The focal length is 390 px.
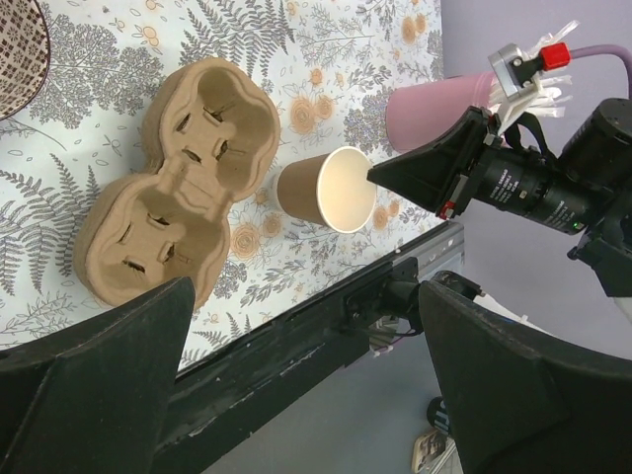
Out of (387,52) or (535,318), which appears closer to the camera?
(387,52)

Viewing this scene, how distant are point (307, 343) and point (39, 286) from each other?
0.33 m

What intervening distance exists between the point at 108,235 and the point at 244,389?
11.06 inches

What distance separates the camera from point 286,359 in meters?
0.52

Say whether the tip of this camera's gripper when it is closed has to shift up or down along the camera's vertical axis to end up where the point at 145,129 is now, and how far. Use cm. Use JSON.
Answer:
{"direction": "up", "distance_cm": 10.4}

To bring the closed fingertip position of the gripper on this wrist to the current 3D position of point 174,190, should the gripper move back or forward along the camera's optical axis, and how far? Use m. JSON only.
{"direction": "forward", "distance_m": 0.151}

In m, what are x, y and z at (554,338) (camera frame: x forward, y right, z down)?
(0.090, 0.058, 0.023)

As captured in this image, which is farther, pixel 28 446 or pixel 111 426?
pixel 111 426

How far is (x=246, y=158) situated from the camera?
35.3 centimetres

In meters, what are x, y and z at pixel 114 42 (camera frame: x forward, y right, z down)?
(0.324, -0.164, -0.167)

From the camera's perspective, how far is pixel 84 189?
0.32 m

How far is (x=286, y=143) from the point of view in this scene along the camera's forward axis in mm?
469

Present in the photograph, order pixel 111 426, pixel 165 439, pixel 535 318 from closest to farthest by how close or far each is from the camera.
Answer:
pixel 111 426, pixel 165 439, pixel 535 318

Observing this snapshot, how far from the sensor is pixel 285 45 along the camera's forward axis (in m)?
0.45

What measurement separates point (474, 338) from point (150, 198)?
10.94 inches

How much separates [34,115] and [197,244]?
0.515ft

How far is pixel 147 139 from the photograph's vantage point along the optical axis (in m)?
0.30

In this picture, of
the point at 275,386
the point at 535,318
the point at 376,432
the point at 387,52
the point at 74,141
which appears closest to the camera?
the point at 74,141

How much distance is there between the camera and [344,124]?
1.758ft

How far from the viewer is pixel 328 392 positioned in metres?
0.59

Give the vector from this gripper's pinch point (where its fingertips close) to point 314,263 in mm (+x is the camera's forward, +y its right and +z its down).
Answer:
(379, 10, 13)

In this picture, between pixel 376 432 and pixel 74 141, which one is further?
pixel 376 432

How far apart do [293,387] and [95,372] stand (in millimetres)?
479

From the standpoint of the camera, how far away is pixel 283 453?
0.53 m

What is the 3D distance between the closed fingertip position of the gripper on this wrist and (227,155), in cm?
24.7

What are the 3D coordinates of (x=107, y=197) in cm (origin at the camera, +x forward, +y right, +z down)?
(27.7, -14.5, -3.1)

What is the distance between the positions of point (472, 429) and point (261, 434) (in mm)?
459
